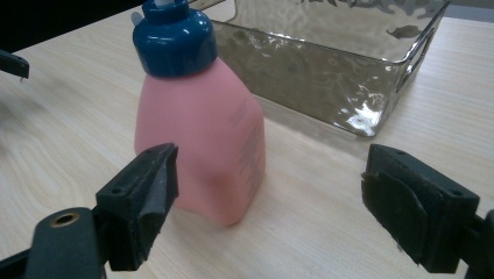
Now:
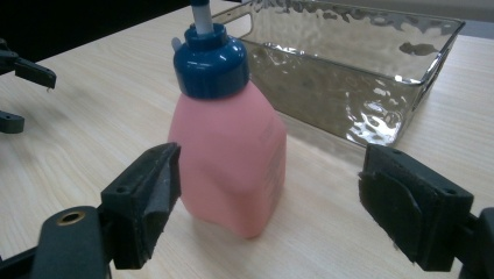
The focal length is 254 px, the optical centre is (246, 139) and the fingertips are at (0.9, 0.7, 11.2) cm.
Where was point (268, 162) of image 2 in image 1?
[242, 145]
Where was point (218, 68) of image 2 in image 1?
[181, 42]
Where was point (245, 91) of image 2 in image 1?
[213, 68]
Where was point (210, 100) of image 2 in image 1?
[175, 79]
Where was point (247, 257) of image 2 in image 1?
[226, 245]
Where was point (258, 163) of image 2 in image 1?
[230, 146]
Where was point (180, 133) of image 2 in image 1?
[146, 115]
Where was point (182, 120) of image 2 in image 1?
[148, 102]
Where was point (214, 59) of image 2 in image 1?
[177, 33]
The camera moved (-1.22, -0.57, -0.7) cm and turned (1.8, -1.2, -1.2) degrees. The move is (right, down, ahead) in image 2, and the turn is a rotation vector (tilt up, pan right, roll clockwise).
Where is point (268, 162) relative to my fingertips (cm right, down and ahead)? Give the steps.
In image 1: (242, 145)
Lens distortion: small
With the camera's turn undone = (242, 145) rotated by (-1.8, 1.2, 1.2) degrees = (247, 153)
Shift in x = 247 − 268 = -21 px
Pixels from centre = 247 − 246 = 1 px
Depth = (focal length × move right − pixels from centre × move ahead) ÷ shift = (254 × (-1.22) − 1 × (-0.7)) ÷ (-21) = (-309.88 − (-0.7)) ÷ (-21) = -309.18 ÷ (-21) = 14.7 cm
Right of the camera = (x − centre x) × depth ÷ focal length = (268 − 246) × 14.7 ÷ 254 = 1.3 cm
Down from the camera = (y − centre y) × depth ÷ focal length = (162 − 139) × 14.7 ÷ 254 = 1.3 cm
Offset = (right, down, depth) − fingertips = (1.3, 1.3, 14.7) − (0.9, 0.7, 11.2) = (0.4, 0.6, 3.5) cm
Between the fingers? no
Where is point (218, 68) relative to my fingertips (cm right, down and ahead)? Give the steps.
In image 1: (181, 42)
Lens distortion: small
With the camera's turn undone = (181, 42) rotated by (-1.8, 1.2, 1.2) degrees = (189, 50)
Shift in x = 189 − 218 = -29 px
Pixels from centre = 189 − 246 = -57 px
Depth = (focal length × move right − pixels from centre × move ahead) ÷ shift = (254 × (-1.22) − (-57) × (-0.7)) ÷ (-29) = (-309.88 − 39.9) ÷ (-29) = -349.78 ÷ (-29) = 12.1 cm
Right of the camera = (x − centre x) × depth ÷ focal length = (218 − 246) × 12.1 ÷ 254 = -1.3 cm
Down from the camera = (y − centre y) × depth ÷ focal length = (68 − 139) × 12.1 ÷ 254 = -3.4 cm
Offset = (right, down, depth) − fingertips = (-1.3, -3.4, 12.1) − (0.9, 0.7, 11.2) = (-2.2, -4.1, 0.9) cm
Between the fingers? no
